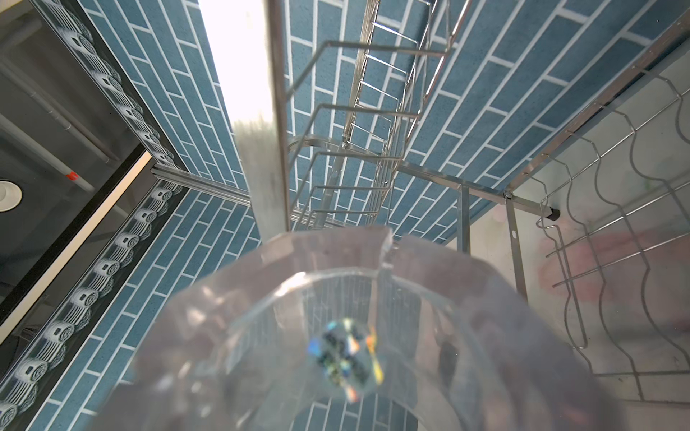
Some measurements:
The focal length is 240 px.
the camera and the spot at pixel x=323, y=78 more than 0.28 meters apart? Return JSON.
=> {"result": true}
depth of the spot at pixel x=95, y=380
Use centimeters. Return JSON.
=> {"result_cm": 55.7}
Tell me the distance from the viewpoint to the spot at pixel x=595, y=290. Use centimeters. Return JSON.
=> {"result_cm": 27.9}
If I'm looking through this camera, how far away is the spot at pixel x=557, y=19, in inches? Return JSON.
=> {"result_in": 11.4}
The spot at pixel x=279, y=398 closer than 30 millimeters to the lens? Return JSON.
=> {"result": false}
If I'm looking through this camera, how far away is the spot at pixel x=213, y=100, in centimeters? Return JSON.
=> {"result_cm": 51.7}
